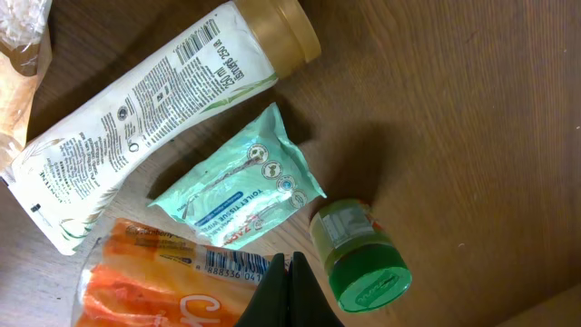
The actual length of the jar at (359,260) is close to 0.102 meters.
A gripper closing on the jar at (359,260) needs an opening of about 0.061 meters.
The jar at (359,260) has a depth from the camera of 0.235 meters.
